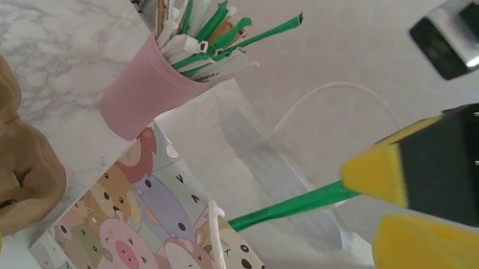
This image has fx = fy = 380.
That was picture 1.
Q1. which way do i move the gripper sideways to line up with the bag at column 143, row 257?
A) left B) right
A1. A)

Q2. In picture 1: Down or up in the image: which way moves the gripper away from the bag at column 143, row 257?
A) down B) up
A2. B)

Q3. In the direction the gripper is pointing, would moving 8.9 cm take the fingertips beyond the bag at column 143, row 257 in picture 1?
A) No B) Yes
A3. A)

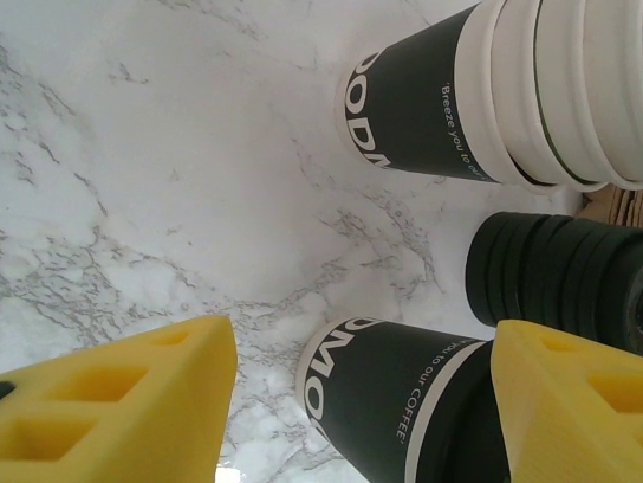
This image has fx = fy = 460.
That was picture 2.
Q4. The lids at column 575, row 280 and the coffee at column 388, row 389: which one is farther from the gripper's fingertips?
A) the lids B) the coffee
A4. A)

